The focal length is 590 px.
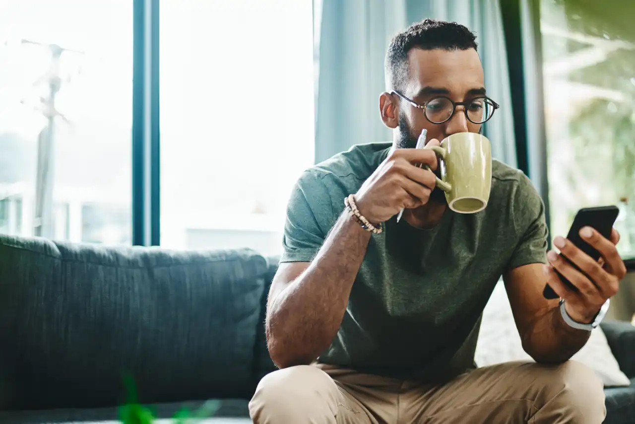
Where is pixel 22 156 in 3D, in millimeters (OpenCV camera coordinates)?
(-1234, -231, 2455)

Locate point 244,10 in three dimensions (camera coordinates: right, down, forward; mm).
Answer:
(-364, -1006, 2936)

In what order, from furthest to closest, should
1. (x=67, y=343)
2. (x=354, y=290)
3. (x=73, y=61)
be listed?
1. (x=73, y=61)
2. (x=67, y=343)
3. (x=354, y=290)

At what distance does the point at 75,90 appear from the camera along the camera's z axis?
255 cm

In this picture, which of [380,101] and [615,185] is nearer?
[380,101]

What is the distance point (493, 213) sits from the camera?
1.32 m

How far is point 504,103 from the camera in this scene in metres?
3.00

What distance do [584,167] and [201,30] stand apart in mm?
2109

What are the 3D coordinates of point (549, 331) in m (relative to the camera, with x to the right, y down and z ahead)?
(0.43, 0.22, 1.09)

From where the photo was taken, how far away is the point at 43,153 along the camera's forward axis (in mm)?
2496

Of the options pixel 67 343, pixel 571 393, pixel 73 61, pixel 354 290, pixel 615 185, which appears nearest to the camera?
pixel 571 393

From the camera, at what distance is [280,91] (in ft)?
9.55

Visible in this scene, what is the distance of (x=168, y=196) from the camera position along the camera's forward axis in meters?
2.79

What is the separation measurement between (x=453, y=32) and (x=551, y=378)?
802 mm

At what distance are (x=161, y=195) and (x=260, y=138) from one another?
59 cm

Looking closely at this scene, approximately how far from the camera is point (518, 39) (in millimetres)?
3143

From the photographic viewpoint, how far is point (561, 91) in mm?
3186

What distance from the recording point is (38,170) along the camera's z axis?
8.16 ft

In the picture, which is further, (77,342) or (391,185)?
(77,342)

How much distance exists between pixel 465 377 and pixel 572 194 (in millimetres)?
2211

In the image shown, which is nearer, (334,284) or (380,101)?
(334,284)

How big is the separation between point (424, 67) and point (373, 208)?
0.46m

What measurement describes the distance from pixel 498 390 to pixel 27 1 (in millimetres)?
2410
